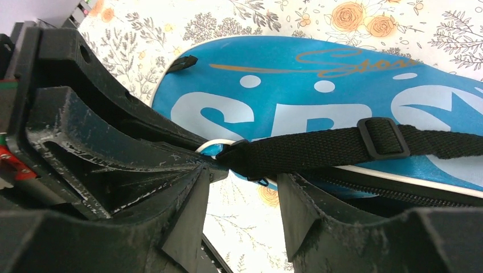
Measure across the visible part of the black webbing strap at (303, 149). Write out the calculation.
Real size ≈ 13.2 cm
Endpoints: (217, 159), (458, 133)
Size in pixels = √((458 − 217)² + (159 − 133)²) = 242 px
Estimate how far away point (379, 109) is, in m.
0.168
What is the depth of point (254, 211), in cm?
31.9
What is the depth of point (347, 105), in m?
0.191
